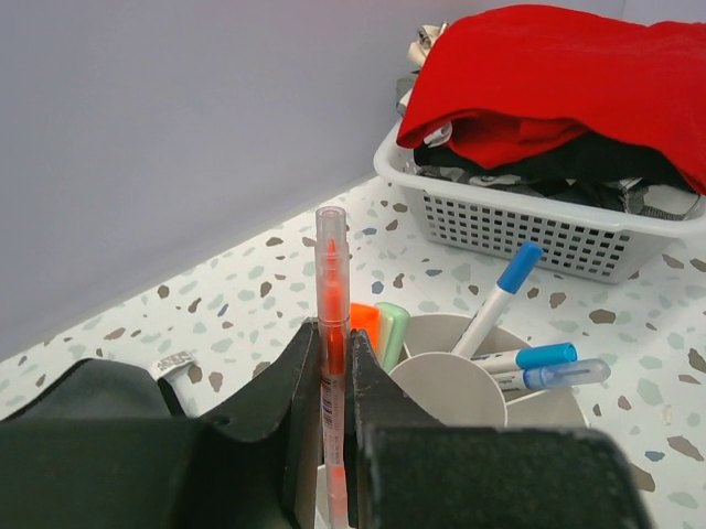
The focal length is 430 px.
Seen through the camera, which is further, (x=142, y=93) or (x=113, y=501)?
(x=142, y=93)

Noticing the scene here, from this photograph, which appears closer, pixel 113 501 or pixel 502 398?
pixel 113 501

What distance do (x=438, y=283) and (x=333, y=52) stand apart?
267mm

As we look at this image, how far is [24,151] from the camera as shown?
35.5 cm

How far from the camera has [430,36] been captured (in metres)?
0.446

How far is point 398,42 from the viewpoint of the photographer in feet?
1.600

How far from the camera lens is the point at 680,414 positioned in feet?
0.983

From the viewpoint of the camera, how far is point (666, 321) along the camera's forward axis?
350 mm

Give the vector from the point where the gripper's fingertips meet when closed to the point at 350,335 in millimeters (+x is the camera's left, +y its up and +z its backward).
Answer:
(-5, 3, 14)

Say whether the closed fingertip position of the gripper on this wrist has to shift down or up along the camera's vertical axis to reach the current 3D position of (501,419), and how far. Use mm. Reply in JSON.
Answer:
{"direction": "down", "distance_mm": 47}

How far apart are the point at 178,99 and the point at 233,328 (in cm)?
22.0

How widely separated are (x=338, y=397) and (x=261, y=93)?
381 millimetres

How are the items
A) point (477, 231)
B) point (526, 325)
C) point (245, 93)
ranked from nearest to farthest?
point (526, 325) < point (477, 231) < point (245, 93)

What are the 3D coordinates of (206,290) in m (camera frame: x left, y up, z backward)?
(0.159, -0.023, -0.446)

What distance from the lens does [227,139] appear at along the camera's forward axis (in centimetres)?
44.4

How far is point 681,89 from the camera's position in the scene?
0.939ft

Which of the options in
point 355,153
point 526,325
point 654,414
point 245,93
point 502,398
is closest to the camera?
point 502,398

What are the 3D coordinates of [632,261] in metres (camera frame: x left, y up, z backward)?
(-0.218, 0.005, -0.340)

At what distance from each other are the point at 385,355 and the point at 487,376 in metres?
0.061

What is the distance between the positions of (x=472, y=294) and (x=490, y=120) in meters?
0.155

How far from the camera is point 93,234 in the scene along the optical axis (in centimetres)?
42.4

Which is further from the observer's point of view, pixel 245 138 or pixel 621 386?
pixel 245 138

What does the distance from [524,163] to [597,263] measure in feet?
0.373

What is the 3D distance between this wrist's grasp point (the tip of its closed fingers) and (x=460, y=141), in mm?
242

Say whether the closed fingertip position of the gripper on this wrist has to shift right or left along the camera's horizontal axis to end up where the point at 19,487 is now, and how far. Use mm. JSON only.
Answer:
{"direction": "left", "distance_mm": 16}

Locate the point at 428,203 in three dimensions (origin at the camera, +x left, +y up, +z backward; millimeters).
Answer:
(-61, 58, -384)

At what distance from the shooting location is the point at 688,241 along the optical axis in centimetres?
40.4
